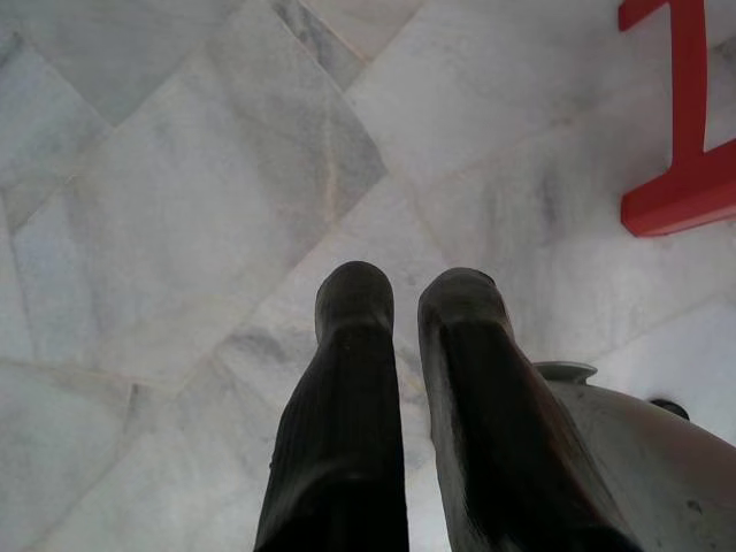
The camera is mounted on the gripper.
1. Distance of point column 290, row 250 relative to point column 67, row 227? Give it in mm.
338
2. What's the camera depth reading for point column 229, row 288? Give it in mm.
676
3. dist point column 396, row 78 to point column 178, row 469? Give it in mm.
647
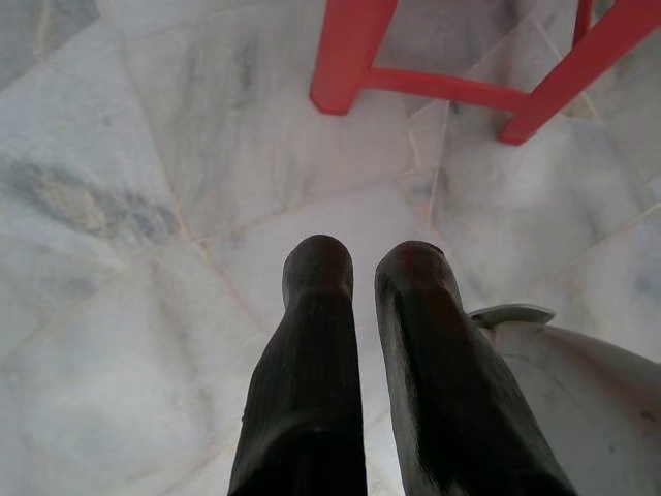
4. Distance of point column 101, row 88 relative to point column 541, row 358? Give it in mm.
685
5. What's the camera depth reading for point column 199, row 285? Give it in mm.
632
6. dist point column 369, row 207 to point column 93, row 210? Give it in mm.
416
